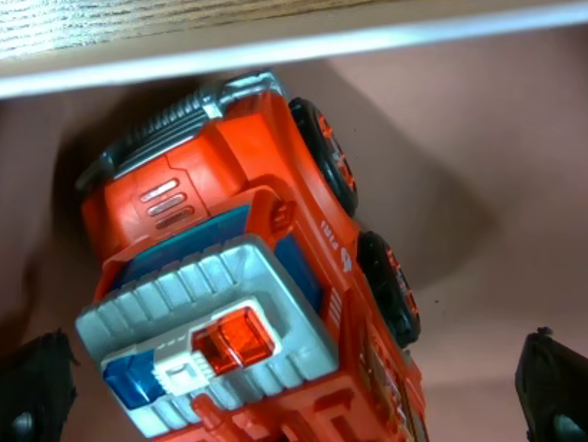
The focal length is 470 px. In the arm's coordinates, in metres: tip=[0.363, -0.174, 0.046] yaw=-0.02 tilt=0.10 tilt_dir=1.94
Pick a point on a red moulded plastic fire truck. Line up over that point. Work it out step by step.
Red moulded plastic fire truck: pixel (250, 325)
Spot straight below the gripper: (293, 357)
Error right in the picture ≈ -0.006 m
Error up in the picture ≈ 0.018 m
Picture right, in the arm's axes = (cos(yaw), sin(yaw)) = (cos(-0.02), sin(-0.02)) = (1.000, -0.020)
Picture up, in the arm's axes = (-sin(yaw), cos(yaw)) = (0.020, 1.000)
Move = error right × picture right + error up × picture up = -0.006 × (1.000, -0.020) + 0.018 × (0.020, 1.000) = (-0.006, 0.018) m
New position = tip + move = (0.363, -0.174) + (-0.006, 0.018) = (0.357, -0.156) m
Length of the move = √((-0.006)² + 0.018²) = 0.019 m
Lined up before the move (within 0.02 m)? 0.019 < 0.02, so yes
